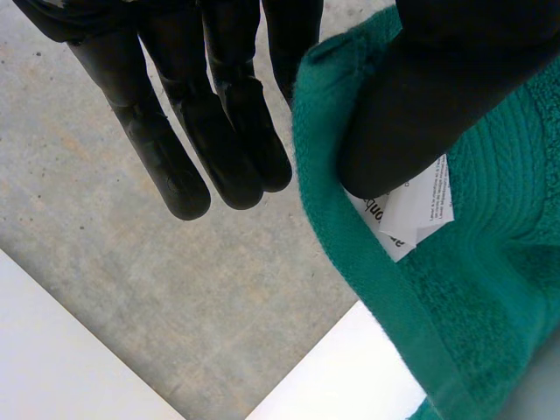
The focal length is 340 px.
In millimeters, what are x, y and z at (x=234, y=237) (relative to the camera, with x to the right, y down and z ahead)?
(-87, 46, 649)

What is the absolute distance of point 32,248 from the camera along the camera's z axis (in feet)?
2.04

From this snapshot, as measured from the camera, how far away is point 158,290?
25.16 inches

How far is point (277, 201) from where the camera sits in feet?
2.15

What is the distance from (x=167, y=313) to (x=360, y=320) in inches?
13.89

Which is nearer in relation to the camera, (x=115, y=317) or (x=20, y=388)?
(x=20, y=388)

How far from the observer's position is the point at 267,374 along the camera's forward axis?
657 mm

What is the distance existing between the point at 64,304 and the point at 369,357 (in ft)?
1.78

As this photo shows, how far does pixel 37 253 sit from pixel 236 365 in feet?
1.38

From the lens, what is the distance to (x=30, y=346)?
489 mm

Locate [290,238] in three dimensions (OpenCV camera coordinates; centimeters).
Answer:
(1.9, 4.9, 65.7)

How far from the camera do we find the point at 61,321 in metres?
0.58

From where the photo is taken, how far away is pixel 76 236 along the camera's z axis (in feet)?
2.06

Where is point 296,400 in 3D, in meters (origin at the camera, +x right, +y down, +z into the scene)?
(0.025, 0.306, 0.557)

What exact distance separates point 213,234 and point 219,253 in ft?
0.12

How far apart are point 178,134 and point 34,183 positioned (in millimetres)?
275

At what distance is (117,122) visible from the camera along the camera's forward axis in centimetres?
63.0

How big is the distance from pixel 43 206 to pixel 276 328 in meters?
0.49

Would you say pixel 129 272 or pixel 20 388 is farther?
pixel 129 272

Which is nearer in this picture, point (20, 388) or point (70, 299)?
point (20, 388)

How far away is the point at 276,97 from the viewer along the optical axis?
652 mm
